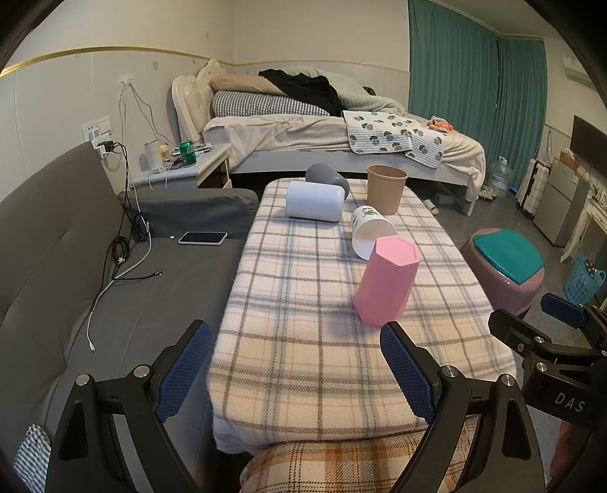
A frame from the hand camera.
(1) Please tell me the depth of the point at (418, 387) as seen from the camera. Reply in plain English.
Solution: I'd estimate 0.066 m.
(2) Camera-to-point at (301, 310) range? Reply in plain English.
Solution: About 0.288 m from the camera.
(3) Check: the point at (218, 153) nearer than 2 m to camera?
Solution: Yes
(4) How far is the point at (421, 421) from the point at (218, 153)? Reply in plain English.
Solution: Around 1.250 m.
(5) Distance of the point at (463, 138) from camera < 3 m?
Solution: Yes
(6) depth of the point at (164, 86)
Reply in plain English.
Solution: Around 0.929 m.
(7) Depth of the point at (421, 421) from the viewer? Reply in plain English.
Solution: The depth is 0.161 m.
